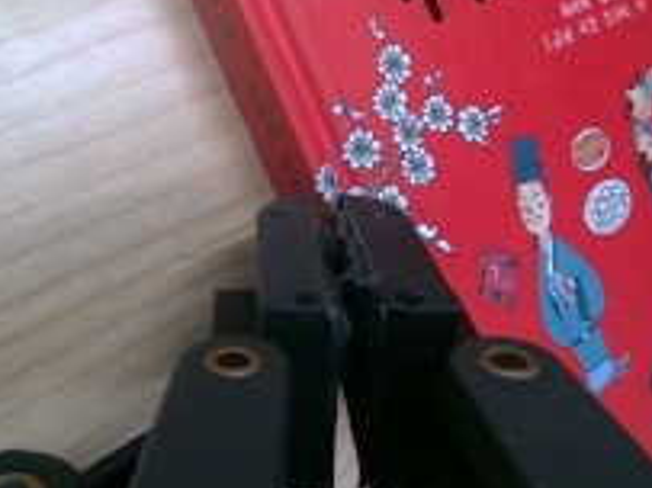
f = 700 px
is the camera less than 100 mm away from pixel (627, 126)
No
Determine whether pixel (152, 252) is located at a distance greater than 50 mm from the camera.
Yes
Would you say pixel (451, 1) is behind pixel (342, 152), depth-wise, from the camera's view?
Yes
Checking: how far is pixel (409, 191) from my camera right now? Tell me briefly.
Estimated at 107 mm.
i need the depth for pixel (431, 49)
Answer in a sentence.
Its depth is about 117 mm.
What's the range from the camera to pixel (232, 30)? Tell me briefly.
Depth: 99 mm.
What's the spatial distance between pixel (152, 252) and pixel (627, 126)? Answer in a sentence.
That's roughly 107 mm.
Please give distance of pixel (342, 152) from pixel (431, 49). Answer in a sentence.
It's about 29 mm.
